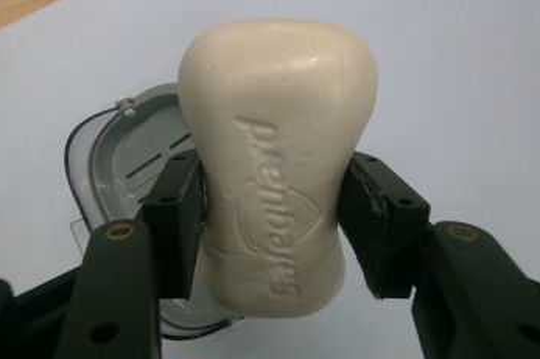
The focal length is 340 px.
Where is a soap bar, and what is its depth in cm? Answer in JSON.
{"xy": [276, 80], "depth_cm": 8.5}
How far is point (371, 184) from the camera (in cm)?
8.8
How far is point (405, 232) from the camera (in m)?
0.077
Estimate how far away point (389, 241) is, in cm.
7.8
